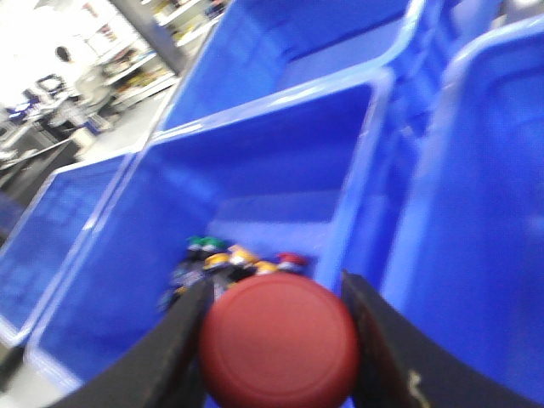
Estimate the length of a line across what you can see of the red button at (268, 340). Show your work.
Real size ≈ 3.5 cm
Opposite edges: (200, 340), (357, 340)
Size in the image = 357 − 200 = 157 px
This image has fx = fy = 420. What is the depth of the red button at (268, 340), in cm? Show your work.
Distance from the camera = focal length × real size ÷ size in the image = 420 × 3.5 ÷ 157 = 9.4 cm
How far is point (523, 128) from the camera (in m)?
0.332
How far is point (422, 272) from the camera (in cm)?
23.6
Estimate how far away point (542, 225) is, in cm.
35.6
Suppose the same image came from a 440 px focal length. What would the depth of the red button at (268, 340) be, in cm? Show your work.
Distance from the camera = focal length × real size ÷ size in the image = 440 × 3.5 ÷ 157 = 9.8 cm
